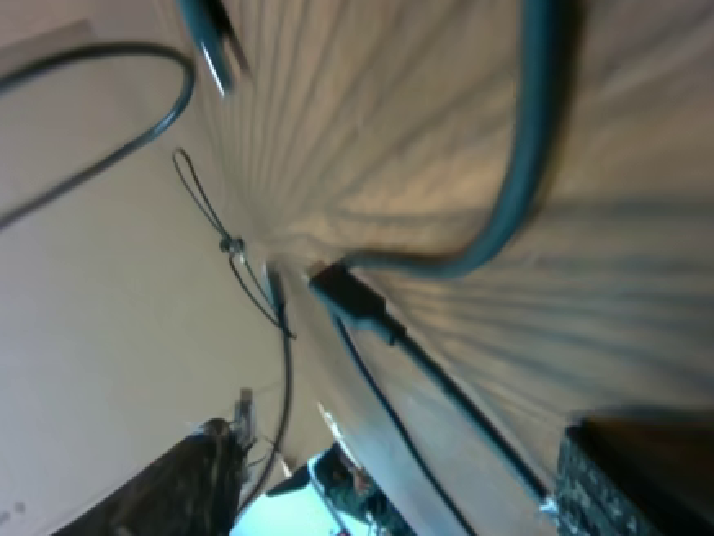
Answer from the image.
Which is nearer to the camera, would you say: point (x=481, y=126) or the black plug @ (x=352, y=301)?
Point (x=481, y=126)
